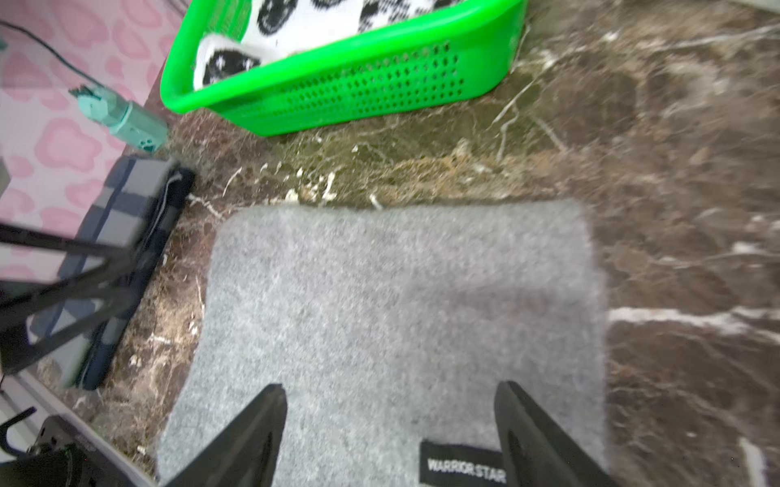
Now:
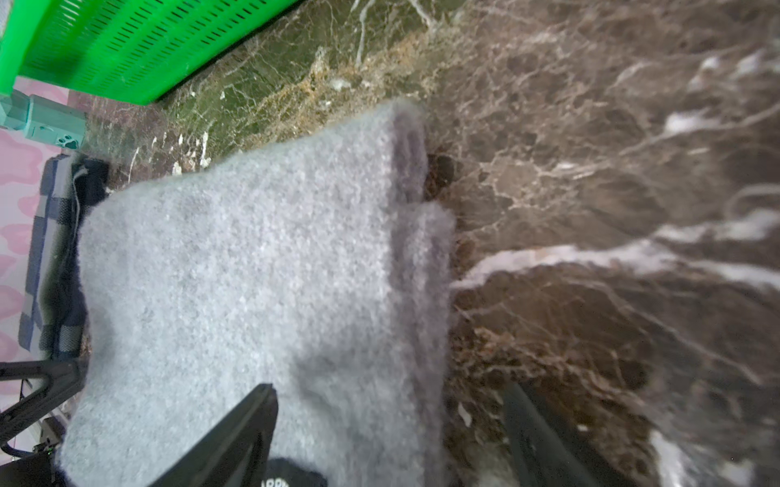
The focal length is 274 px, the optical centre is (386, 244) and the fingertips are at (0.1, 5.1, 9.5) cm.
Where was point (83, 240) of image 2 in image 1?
[219, 242]
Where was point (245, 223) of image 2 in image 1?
[448, 257]
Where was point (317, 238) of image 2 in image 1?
[532, 278]
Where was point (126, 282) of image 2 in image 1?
[268, 284]
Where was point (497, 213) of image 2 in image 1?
[618, 281]
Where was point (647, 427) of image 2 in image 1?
[737, 435]
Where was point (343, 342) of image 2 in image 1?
[551, 350]
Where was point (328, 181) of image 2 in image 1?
[537, 243]
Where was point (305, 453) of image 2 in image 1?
[484, 438]
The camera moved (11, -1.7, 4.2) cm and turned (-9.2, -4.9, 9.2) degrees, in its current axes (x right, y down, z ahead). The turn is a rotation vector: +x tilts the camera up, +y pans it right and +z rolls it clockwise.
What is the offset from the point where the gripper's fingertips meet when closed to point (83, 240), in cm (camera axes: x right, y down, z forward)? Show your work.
Match in image 1: (219, 242)
Lens distortion: small
With the camera's turn undone = (219, 242) rotated by (9.2, 4.9, -9.2) degrees = (247, 223)
Shift in x = 247 − 83 = 164 px
Pixels from centre = 247 − 386 = -139 px
Depth = (focal length × move right − pixels from centre × move ahead) / shift = (274 × 11 − (-139) × 4.2) / 164 = (3014 − (-583.8)) / 164 = 3597.8 / 164 = 21.9 cm
Right of the camera ≈ -24.4 cm
Down from the camera ≈ -0.3 cm
Offset = (right, down, depth) − fingertips = (-24.4, -0.3, 21.9) − (0.1, 5.1, 9.5) = (-24.5, -5.4, 12.4) cm
Between the fingers? no
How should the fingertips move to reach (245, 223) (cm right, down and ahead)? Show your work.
Match in image 1: (448, 257)
Lens distortion: small
With the camera's turn undone = (448, 257) rotated by (9.2, 4.9, -9.2) degrees = (472, 200)
Shift in x = 472 − 245 = 227 px
Pixels from centre = 472 − 386 = 86 px
Depth = (focal length × move right − pixels from centre × move ahead) / shift = (274 × 11 − 86 × 4.2) / 227 = (3014 − 361.2) / 227 = 2652.8 / 227 = 11.7 cm
Right of the camera = (x − centre x) × depth / focal length = (245 − 386) × 11.7 / 274 = -6.0 cm
Down from the camera = (y − centre y) × depth / focal length = (223 − 244) × 11.7 / 274 = -0.9 cm
Offset = (right, down, depth) − fingertips = (-6.0, -0.9, 11.7) − (0.1, 5.1, 9.5) = (-6.1, -6.0, 2.2) cm
Between the fingers? no
